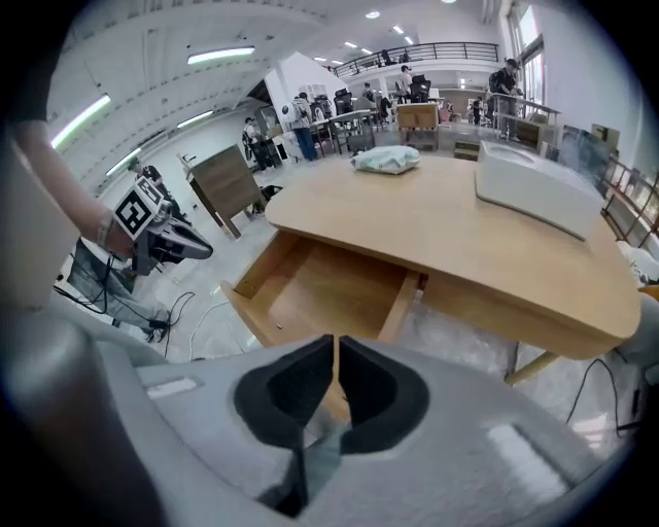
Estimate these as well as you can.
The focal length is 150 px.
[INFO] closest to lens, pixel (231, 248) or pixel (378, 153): pixel (378, 153)
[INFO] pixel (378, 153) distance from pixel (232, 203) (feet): 5
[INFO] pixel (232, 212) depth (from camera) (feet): 4
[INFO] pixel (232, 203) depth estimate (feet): 4
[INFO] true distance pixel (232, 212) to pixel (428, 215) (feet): 5
